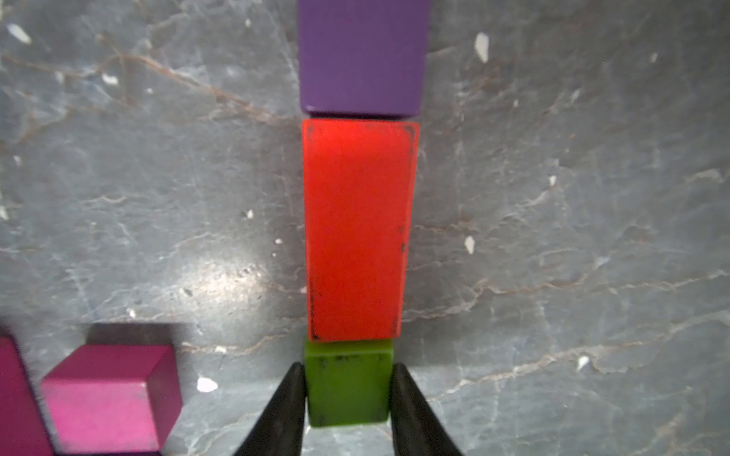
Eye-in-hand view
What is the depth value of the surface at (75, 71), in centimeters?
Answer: Looks like 6.6 cm.
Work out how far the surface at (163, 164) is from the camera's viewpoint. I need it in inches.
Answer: I'd say 2.9 in.
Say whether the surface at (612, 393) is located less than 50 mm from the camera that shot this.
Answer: No
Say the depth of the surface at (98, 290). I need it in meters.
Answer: It's roughly 0.084 m from the lens.
